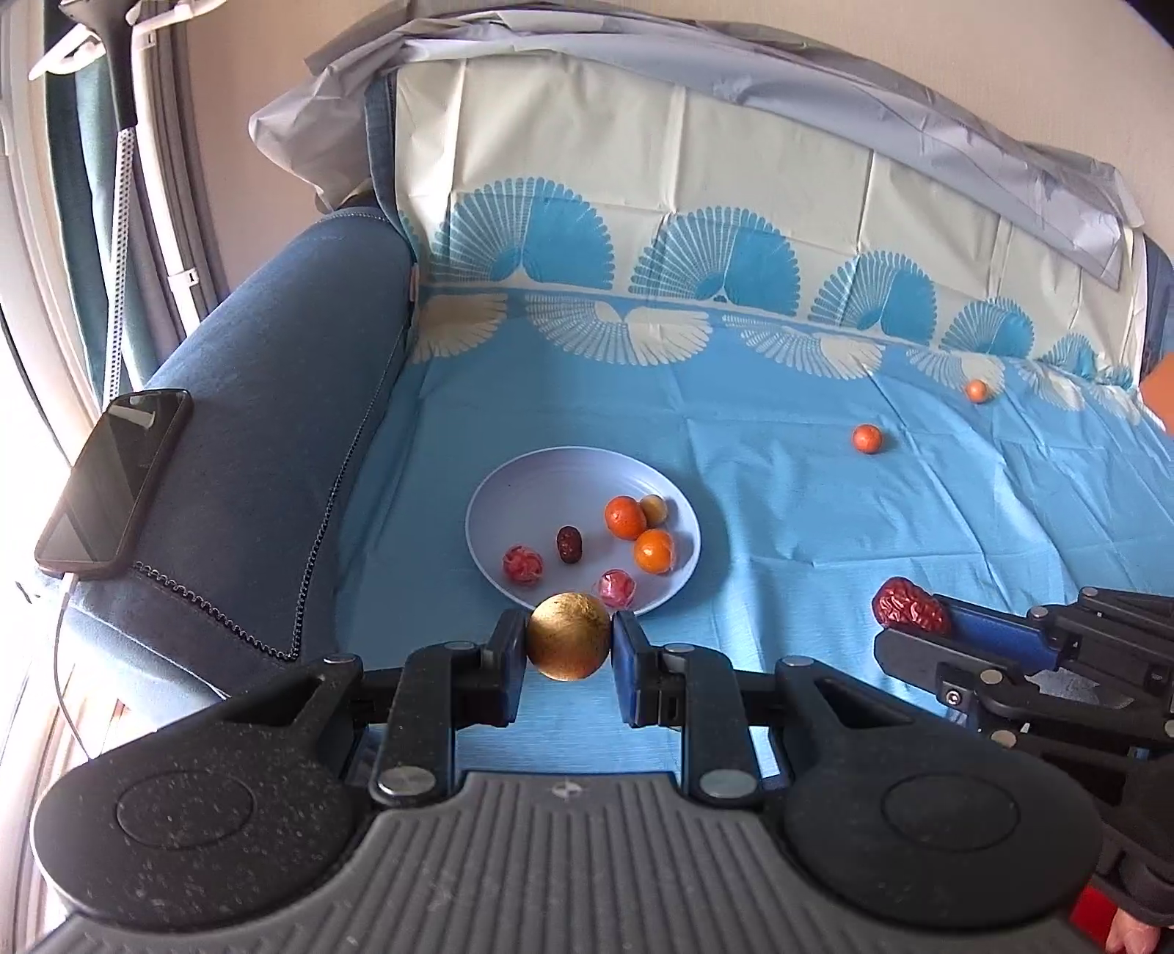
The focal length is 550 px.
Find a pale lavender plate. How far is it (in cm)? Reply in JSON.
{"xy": [540, 492], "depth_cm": 49.1}
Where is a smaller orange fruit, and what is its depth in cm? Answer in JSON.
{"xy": [625, 518], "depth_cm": 45.0}
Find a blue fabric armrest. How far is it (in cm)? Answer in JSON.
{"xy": [226, 597], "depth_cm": 26.7}
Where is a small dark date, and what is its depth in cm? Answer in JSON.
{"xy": [569, 541], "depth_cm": 43.9}
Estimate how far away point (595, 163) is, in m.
0.649
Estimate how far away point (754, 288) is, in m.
0.759
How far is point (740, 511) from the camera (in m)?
0.498
